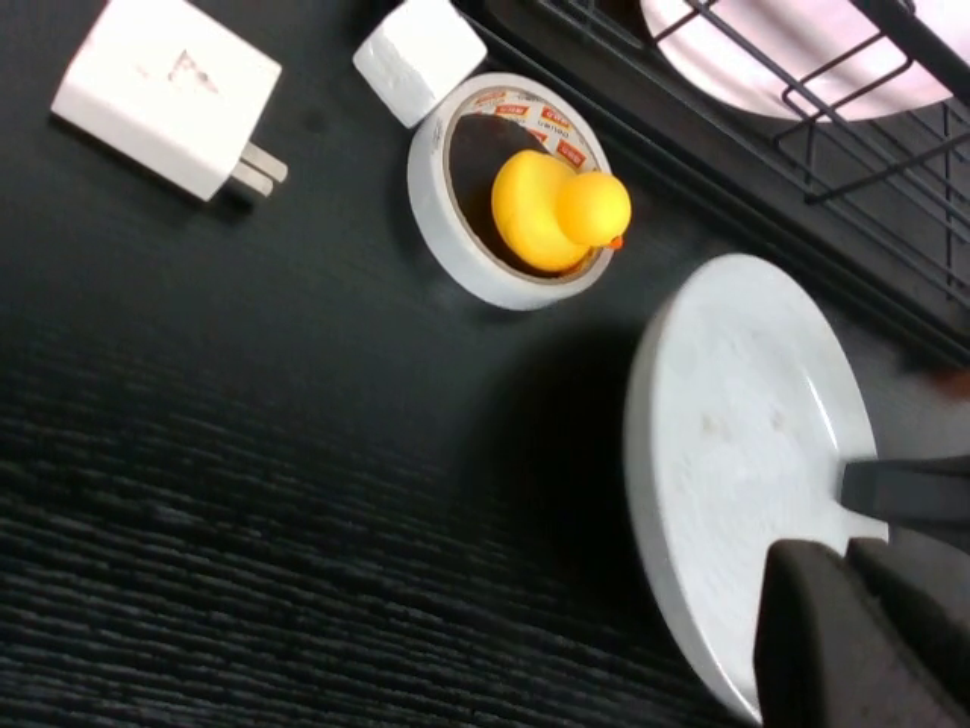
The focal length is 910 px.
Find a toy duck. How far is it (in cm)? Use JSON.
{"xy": [553, 211], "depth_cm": 36.2}
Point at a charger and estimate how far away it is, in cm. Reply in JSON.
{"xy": [162, 84], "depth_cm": 27.8}
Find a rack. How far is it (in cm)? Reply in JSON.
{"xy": [857, 203], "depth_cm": 52.8}
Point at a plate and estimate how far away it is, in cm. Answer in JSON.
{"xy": [746, 410], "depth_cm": 43.1}
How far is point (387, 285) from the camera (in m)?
0.34
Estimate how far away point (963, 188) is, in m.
0.61
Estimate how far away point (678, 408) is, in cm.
40.3
